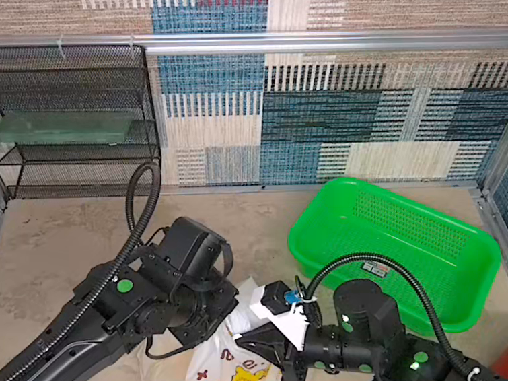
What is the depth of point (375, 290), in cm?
59.7
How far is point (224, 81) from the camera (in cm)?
105.3
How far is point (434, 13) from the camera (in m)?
0.946
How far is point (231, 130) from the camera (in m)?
1.153
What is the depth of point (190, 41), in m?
0.980
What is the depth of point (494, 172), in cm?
123.0
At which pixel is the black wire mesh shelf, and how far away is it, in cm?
(61, 120), 109.1 cm
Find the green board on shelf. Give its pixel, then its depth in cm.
(37, 127), 100.1 cm
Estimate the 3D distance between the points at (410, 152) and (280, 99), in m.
0.352
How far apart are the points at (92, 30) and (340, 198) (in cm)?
60.5
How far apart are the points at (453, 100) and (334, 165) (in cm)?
29.0
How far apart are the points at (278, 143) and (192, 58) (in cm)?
28.8
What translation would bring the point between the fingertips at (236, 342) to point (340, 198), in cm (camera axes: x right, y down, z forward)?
23.5, -23.6, 39.4
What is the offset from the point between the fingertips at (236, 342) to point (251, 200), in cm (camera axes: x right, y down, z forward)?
4.5, -23.9, 49.4
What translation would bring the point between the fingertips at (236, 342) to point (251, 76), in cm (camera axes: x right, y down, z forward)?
3.7, -48.1, 32.4
